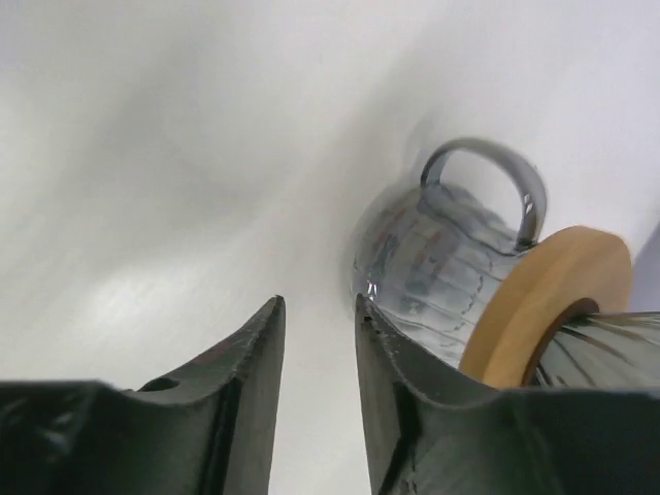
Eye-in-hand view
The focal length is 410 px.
Prompt: What's the 3D distance the spot at pixel (391,146) to the spot at pixel (279,55)?
Response: ~0.08 m

Prompt: So is the spot at pixel (620,93) further from the camera than 0.2 m, would you say? Write 1 for yes and 0 for no.
Response: 1

Prompt: For the spot at pixel (373,338) and the spot at pixel (524,382), whose distance to the camera is larger?
Response: The spot at pixel (524,382)

